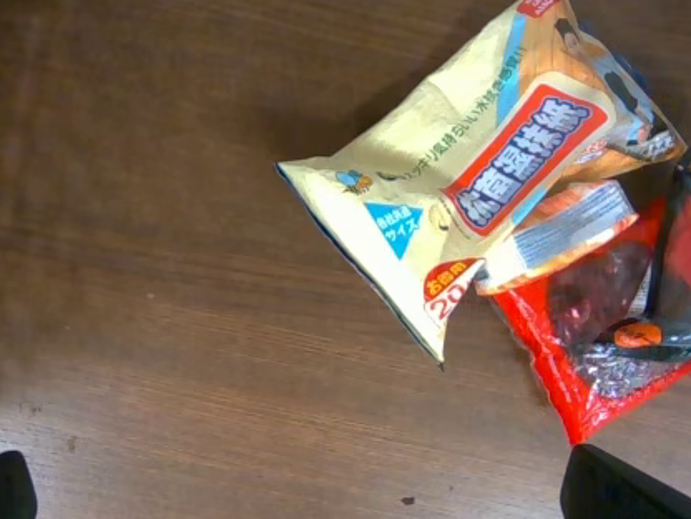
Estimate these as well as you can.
Along the approach axis only, how far from the fingertips to the yellow snack bag at [530, 117] (inches)? Answer: 8.8 inches
Tell me how to nudge the arm so it's aiming right at the yellow snack bag at [530, 117]. Measure in inches. Answer: right 4.7 inches, then up 1.1 inches
